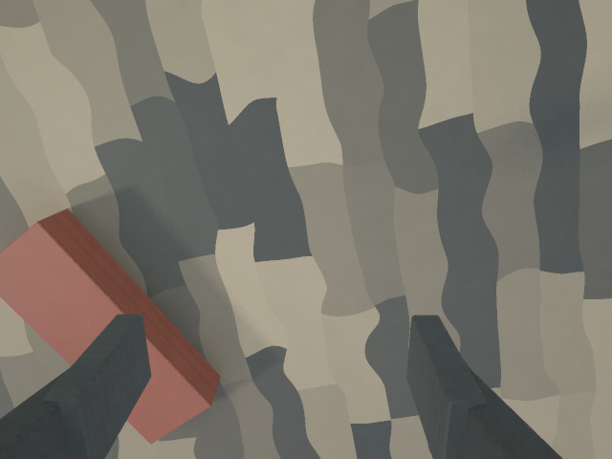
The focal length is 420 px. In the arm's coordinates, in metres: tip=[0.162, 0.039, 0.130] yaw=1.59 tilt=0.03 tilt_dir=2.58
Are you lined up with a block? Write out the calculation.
Block: pixel (85, 299)
Where the gripper would land: (290, 238)
Offset right in the image ≈ -0.092 m
Offset up in the image ≈ -0.020 m
Image right, in the arm's axes = (cos(yaw), sin(yaw)) = (cos(1.59), sin(1.59)) = (-0.019, 1.000)
Image up, in the arm's axes = (-sin(yaw), cos(yaw)) = (-1.000, -0.019)
Move = offset right × image right + offset up × image up = -0.092 × (-0.019, 1.000) + (-0.020) × (-1.000, -0.019) = (0.022, -0.092) m
Goal = tip + move = (0.162, 0.039) + (0.022, -0.092) = (0.184, -0.053) m
Length of the move = √(0.022² + (-0.092)²) = 0.095 m
Lined up (within 0.02 m)? 0.095 ≥ 0.02, so no
